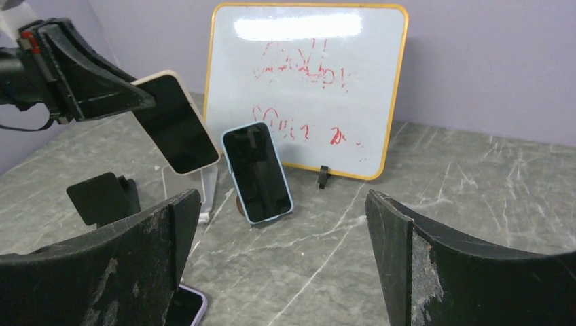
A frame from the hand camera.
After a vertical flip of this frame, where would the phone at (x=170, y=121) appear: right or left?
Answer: left
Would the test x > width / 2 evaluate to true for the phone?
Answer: no
